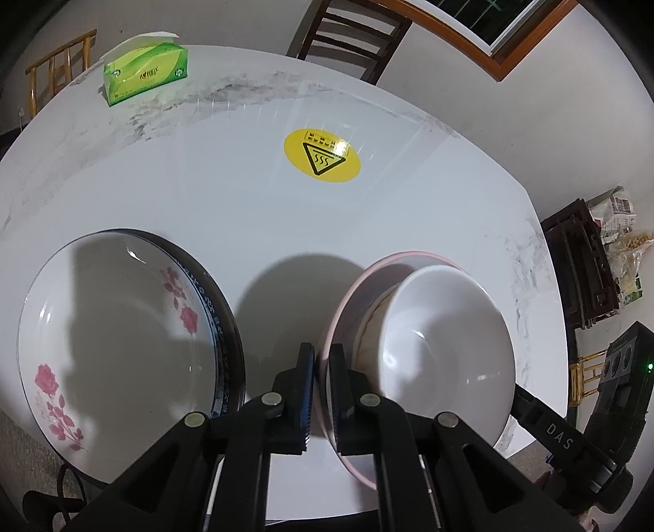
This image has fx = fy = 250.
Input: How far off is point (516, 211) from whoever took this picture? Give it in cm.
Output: In this image, the depth of point (516, 211) is roughly 46.5 centimetres.
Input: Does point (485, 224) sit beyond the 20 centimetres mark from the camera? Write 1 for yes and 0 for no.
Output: 1
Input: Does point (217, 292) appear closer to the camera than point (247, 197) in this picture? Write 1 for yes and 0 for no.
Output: 1
